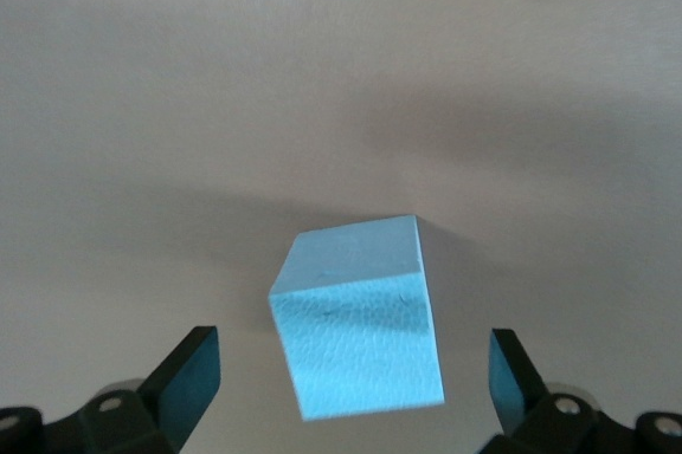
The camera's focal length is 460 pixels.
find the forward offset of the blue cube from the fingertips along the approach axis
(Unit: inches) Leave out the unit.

0.5

